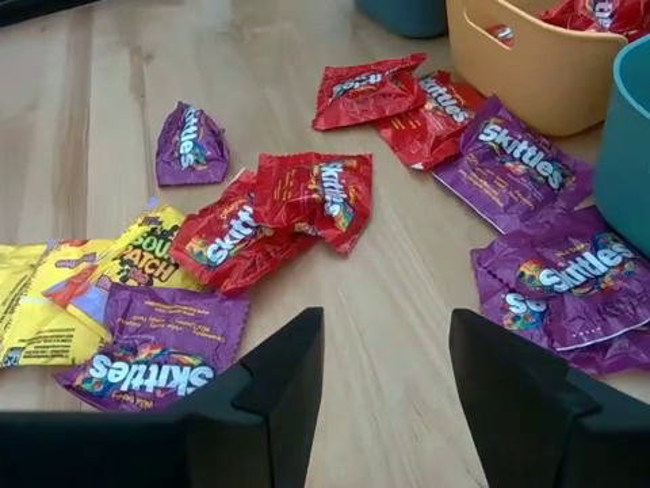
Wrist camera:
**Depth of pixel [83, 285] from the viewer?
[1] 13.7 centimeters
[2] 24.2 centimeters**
2

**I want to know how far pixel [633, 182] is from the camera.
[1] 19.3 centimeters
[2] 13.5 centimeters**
1

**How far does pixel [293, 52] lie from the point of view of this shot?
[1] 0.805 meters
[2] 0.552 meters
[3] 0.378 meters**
3

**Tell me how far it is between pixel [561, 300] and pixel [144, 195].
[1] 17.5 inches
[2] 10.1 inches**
2

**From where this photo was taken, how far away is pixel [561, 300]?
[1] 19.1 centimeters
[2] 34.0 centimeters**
1

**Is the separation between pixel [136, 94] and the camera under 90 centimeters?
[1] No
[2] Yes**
2

